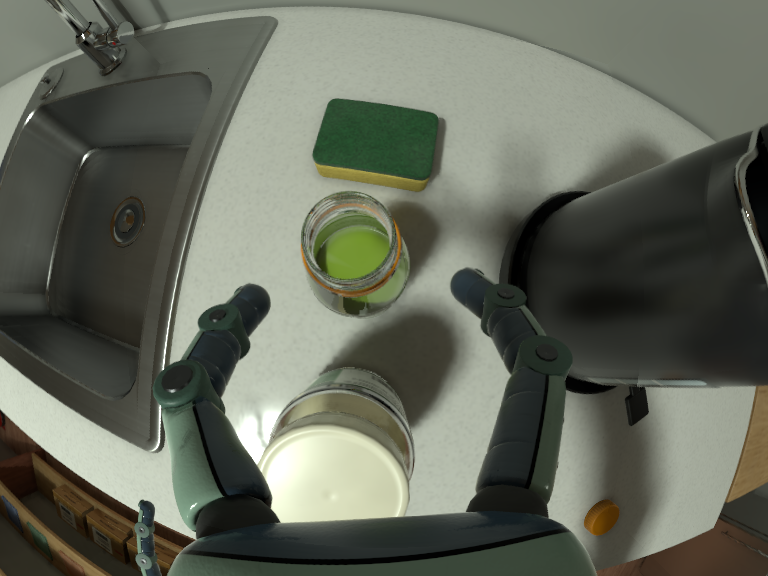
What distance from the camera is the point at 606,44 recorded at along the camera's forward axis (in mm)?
254

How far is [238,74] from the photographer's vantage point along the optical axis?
28.0cm

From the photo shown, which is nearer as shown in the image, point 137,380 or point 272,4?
point 137,380

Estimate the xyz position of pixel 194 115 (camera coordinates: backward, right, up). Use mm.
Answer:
(-368, -266, 242)

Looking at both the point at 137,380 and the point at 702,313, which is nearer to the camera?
the point at 702,313

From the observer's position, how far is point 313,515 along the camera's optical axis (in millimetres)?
122

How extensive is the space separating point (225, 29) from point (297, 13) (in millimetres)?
93

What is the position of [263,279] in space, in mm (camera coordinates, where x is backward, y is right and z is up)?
(-262, -100, 7)

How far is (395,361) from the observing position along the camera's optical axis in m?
0.26

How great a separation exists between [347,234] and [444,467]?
0.672 feet

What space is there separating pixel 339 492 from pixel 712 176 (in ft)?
0.68

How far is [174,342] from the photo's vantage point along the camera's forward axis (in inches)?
10.01

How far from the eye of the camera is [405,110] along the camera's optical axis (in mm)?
247

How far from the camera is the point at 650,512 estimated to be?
0.796 feet

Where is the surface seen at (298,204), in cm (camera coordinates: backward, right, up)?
(-26.9, -7.3, 7.1)

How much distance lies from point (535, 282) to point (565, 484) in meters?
0.21

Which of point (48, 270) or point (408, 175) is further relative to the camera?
point (48, 270)

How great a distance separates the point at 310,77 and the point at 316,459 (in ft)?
1.08

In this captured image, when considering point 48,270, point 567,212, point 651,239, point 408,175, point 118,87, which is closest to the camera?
point 651,239

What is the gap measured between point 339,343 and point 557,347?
0.21 m

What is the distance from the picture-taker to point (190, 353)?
6.3 centimetres

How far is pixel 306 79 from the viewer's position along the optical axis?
28.3 centimetres

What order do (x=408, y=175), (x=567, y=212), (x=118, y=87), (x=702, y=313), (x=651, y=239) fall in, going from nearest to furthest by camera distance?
1. (x=702, y=313)
2. (x=651, y=239)
3. (x=567, y=212)
4. (x=408, y=175)
5. (x=118, y=87)
